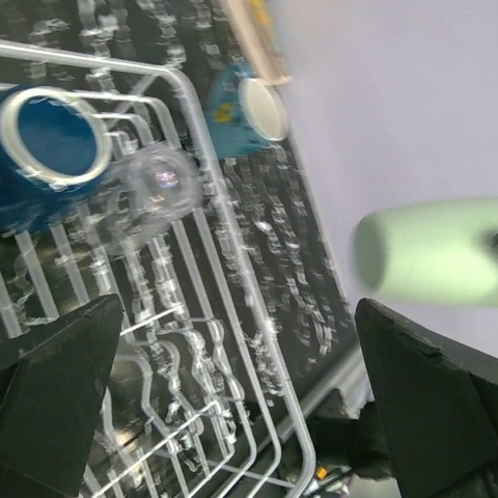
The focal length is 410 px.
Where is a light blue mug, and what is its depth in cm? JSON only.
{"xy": [245, 116], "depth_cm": 46.7}
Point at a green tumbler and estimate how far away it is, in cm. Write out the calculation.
Position in the image: (424, 251)
Endpoints: (450, 200), (450, 304)
Apparent size = 304 - 200 = 104 px
Actual size ≈ 6.8 cm
Distance from the camera = focal length · actual size / apparent size = 410 · 6.8 / 104 = 26.8 cm
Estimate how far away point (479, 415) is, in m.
0.073
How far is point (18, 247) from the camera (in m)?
0.338
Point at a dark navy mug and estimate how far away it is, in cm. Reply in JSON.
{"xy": [44, 158], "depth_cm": 26.5}
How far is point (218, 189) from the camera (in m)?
0.385
